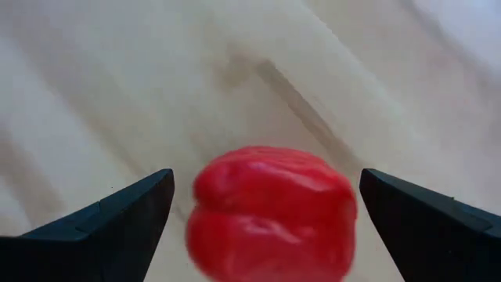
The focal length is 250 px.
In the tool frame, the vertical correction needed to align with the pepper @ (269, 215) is 25 mm down.
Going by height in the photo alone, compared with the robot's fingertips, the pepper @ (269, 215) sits lower.
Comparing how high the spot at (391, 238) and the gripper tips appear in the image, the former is lower.
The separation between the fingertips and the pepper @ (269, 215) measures 27 mm.
